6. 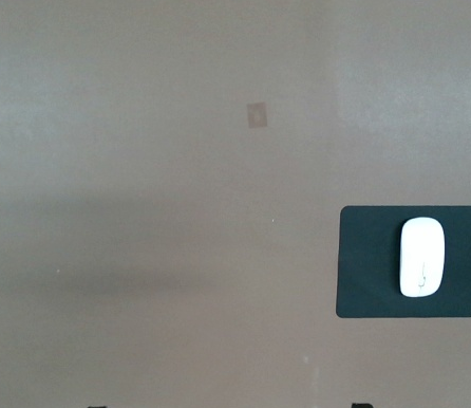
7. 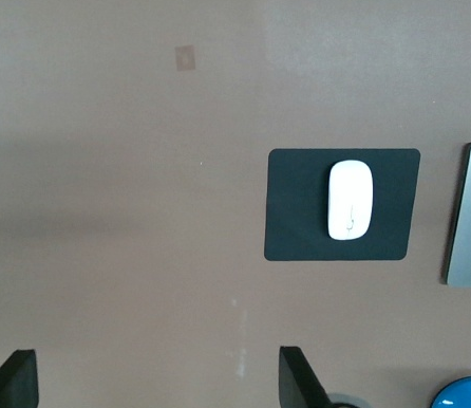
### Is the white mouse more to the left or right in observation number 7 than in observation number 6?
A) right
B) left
B

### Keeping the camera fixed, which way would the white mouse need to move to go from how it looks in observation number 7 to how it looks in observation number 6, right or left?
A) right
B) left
A

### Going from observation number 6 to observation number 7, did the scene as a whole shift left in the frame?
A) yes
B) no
A

